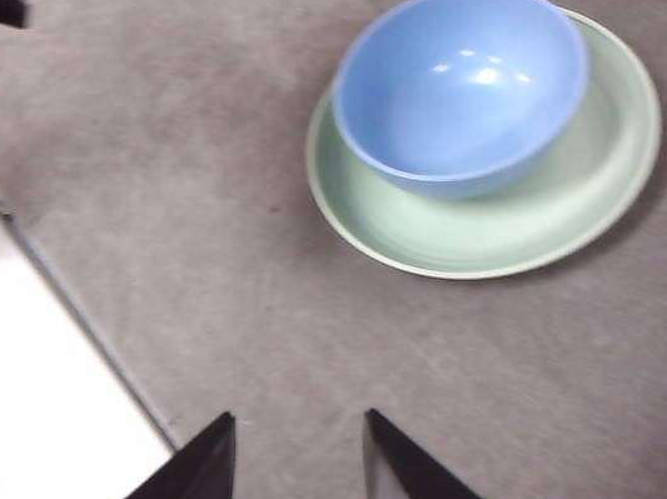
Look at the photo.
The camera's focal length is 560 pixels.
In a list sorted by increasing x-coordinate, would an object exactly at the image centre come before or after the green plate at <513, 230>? Before
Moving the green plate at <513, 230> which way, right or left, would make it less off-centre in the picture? Left
